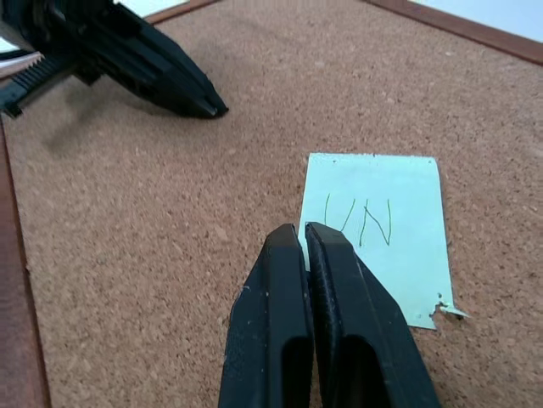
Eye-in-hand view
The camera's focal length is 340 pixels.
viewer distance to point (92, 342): 10.8 centimeters
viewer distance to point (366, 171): 13.9 centimeters
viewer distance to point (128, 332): 10.9 centimeters
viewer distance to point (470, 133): 14.9 centimeters
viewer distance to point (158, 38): 16.6 centimeters
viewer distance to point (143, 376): 9.9 centimeters
